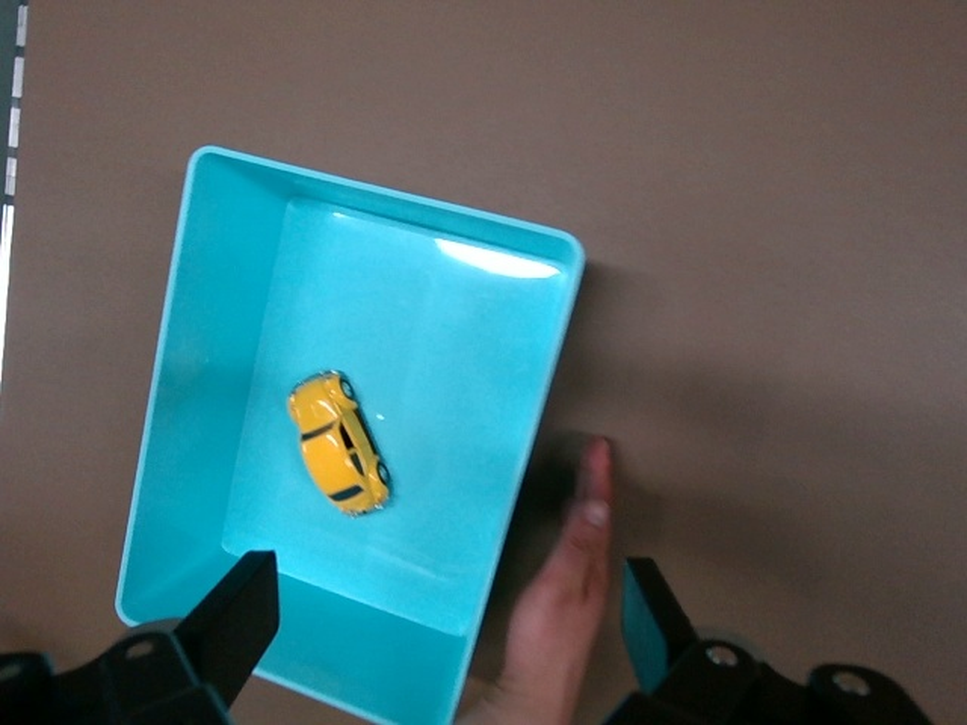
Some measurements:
**Based on this wrist cam shot, is the yellow beetle car left of where the TCP is now? Yes or no?**
Yes.

**Based on this wrist cam shot, is the turquoise bin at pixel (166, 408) left of where the TCP is now? Yes or no?**
Yes.

**30 cm forward along the gripper axis — would that still leave it short of the turquoise bin? Yes or no?**
No.

**Moving forward 10 cm along where it's aimed, does the hand stay short of the yellow beetle car? Yes or no?**
Yes.

